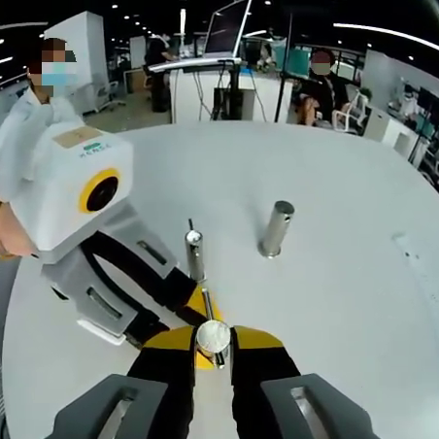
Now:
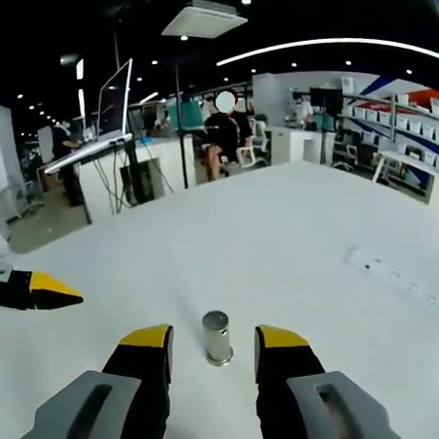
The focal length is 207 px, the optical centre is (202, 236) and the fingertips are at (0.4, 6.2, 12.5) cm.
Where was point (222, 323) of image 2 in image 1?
[288, 210]
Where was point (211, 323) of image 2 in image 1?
[281, 207]
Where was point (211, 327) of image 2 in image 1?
[279, 210]
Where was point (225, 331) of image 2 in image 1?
[288, 219]
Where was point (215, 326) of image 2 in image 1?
[283, 210]
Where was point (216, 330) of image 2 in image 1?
[282, 214]
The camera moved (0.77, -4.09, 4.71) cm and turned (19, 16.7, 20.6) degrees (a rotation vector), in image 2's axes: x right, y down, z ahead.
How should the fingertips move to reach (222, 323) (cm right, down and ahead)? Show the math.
Same point in image 1: (288, 210)
Lens distortion: too large to triangulate
Depth by eye: about 13.7 cm
Right of the camera: about 1.4 cm
Down from the camera: about 6.2 cm
Offset = (right, down, depth) - fingertips = (1.4, 6.2, 13.7) - (0.4, 6.2, 12.5) = (1.0, 0.0, 1.2) cm
Would the fingertips close on that exact spot? maybe
